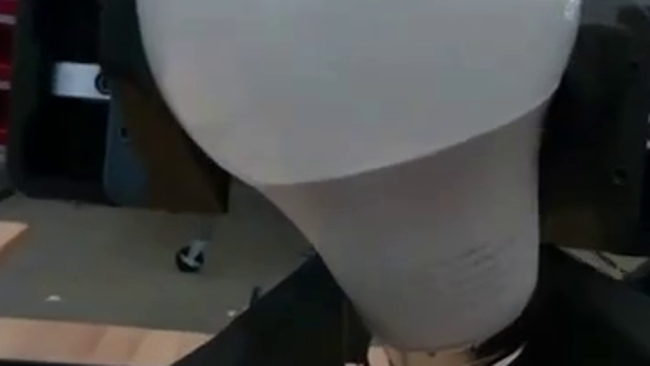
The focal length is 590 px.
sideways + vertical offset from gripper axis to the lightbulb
left by 1.3cm and up by 4.8cm

